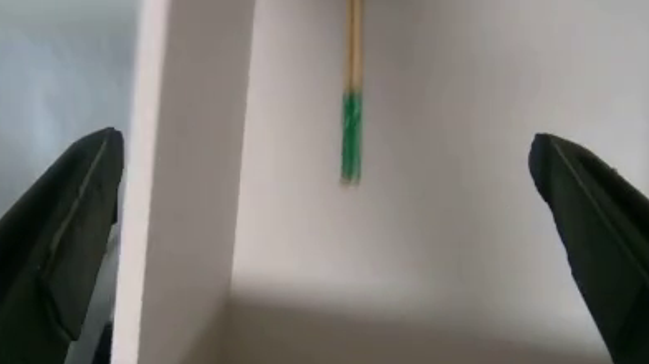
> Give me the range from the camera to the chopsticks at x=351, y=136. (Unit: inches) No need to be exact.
16 inches
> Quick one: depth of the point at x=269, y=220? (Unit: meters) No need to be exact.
0.43 meters
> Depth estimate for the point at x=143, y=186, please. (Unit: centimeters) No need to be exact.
27 centimeters
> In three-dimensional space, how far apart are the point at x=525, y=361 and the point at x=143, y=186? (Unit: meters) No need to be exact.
0.29 meters
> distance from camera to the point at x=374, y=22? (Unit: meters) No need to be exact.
0.40 meters
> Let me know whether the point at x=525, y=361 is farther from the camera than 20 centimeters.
yes
